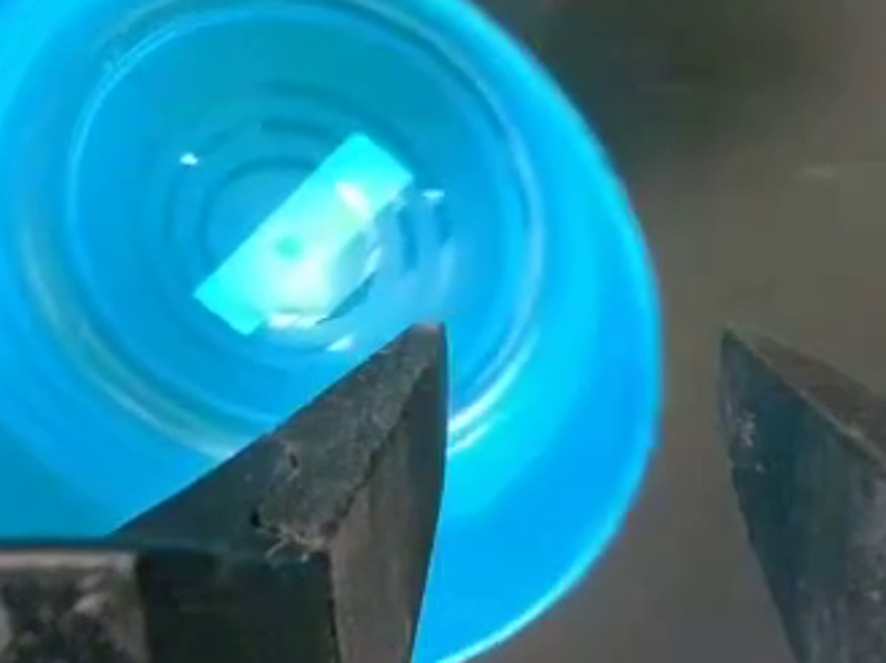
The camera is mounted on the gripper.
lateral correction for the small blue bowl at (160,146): Left.
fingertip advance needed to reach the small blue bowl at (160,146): 4.3 cm.
